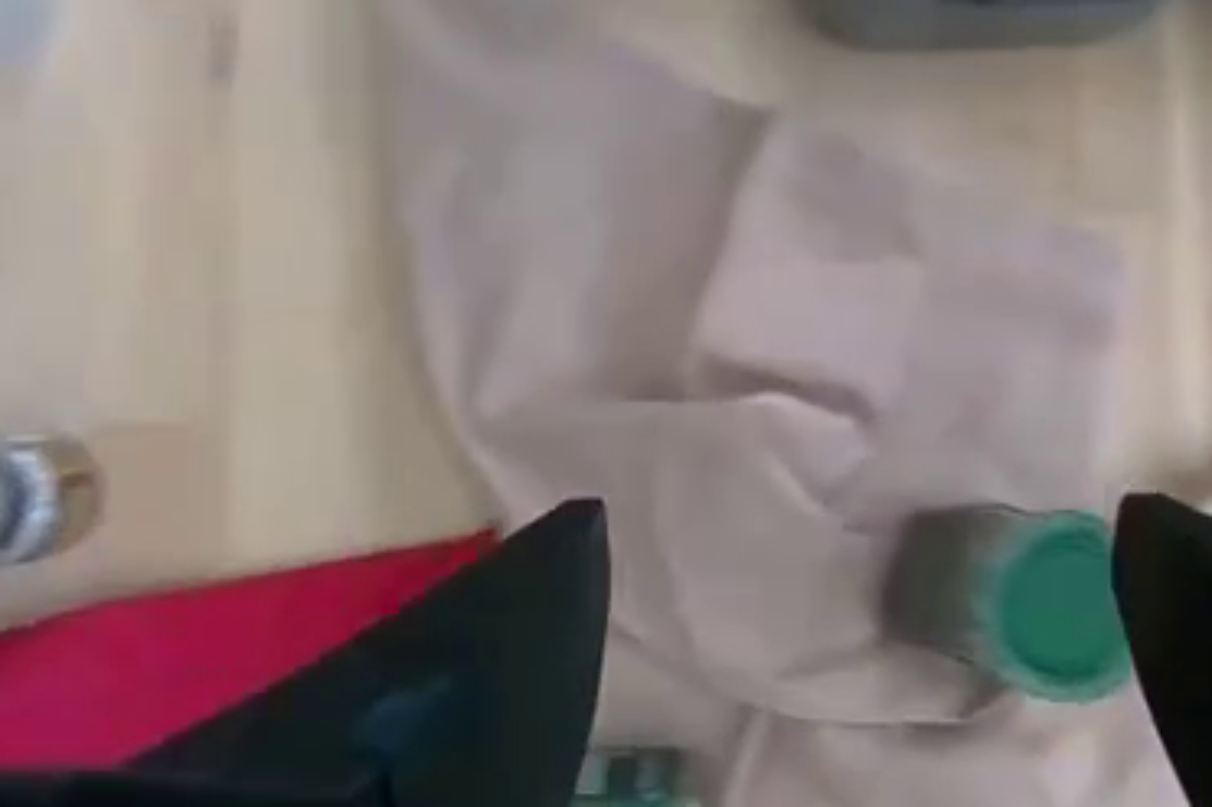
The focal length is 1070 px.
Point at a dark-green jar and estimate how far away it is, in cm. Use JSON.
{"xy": [1011, 599], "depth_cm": 25.3}
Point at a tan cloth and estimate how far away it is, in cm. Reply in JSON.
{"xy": [831, 334], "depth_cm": 34.5}
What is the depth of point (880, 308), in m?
0.354
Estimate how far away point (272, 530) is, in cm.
35.0
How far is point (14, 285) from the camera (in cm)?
34.9
